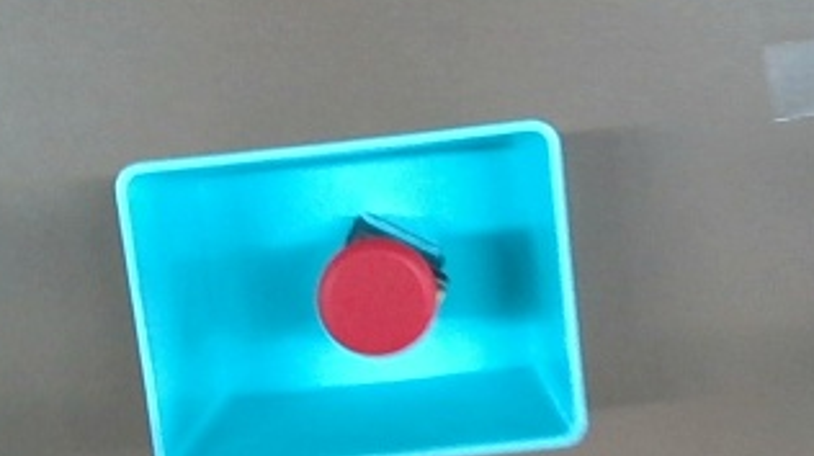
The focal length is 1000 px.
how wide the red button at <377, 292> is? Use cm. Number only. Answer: 4.0
